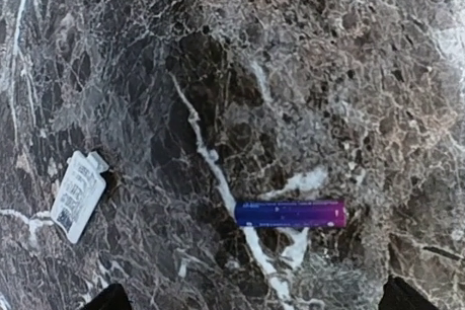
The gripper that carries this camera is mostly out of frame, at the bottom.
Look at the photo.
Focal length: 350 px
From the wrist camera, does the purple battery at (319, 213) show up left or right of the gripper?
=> right
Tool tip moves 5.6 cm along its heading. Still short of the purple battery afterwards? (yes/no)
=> no
